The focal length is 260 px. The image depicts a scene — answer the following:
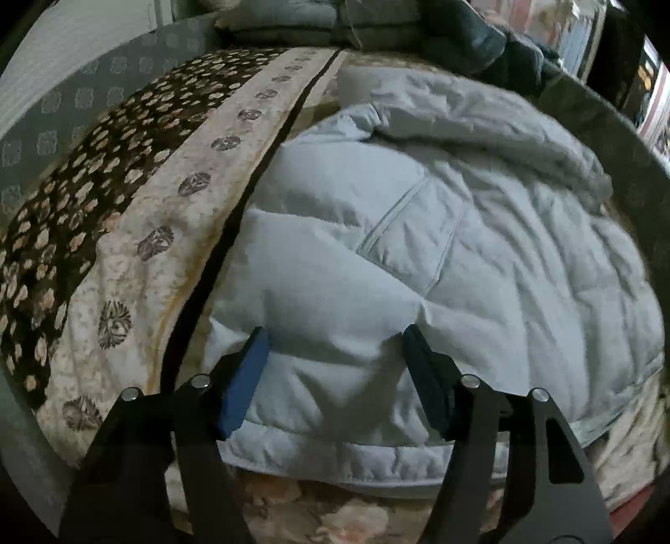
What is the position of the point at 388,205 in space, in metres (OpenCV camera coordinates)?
(0.037, -0.042, 0.172)

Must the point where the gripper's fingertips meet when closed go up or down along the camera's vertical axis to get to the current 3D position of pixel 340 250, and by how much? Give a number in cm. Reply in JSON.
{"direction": "up", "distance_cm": 4.4}

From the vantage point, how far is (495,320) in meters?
0.131

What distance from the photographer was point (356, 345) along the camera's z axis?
0.111 meters

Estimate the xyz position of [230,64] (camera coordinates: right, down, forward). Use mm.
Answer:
(-331, -646, 587)

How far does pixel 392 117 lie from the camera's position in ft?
0.764

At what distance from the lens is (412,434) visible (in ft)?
0.310

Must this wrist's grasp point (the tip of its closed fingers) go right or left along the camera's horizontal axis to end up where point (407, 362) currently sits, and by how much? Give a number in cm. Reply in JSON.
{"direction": "right", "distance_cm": 3.3}

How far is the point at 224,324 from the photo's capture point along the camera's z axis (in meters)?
0.112

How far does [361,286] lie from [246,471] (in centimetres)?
13.4

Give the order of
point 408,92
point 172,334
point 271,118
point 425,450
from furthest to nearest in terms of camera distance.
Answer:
point 271,118 > point 408,92 > point 172,334 > point 425,450

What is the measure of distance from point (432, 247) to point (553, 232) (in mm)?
180

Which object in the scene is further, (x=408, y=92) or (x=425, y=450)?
(x=408, y=92)

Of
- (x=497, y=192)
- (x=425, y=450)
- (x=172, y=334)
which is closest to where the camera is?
(x=425, y=450)

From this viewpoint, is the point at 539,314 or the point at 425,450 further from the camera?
the point at 539,314

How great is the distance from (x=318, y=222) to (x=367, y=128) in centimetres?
14.2

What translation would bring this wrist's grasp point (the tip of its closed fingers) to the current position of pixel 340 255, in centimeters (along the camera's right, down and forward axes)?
(0.3, -4.1, 0.7)

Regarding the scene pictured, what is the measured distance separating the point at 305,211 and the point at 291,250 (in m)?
0.033

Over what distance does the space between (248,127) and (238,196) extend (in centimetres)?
17.7

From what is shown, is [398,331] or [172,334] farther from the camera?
[172,334]

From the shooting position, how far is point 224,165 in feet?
0.969

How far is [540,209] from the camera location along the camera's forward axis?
22.2 centimetres

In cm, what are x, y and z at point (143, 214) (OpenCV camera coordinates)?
(-22.9, -6.3, 24.5)

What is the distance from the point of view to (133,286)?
19.0 centimetres

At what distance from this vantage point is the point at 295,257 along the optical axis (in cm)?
13.1

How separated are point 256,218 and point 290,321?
0.072 m

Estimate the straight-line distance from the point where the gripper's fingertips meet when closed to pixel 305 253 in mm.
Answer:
45
